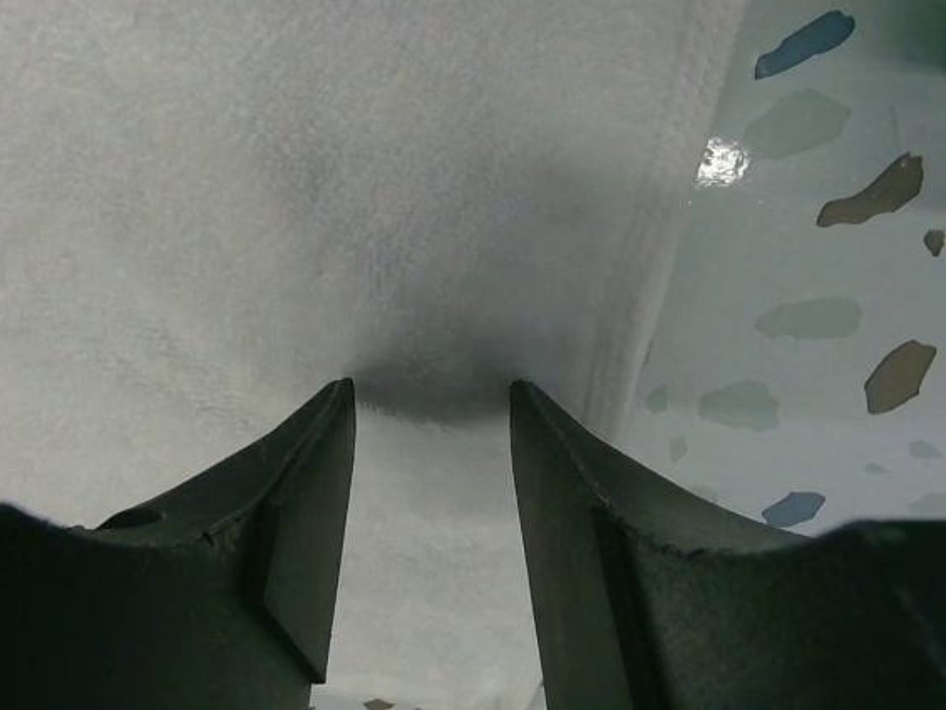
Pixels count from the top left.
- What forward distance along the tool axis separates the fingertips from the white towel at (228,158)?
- roughly 1.1 in
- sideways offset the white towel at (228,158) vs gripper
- left by 1.6 in
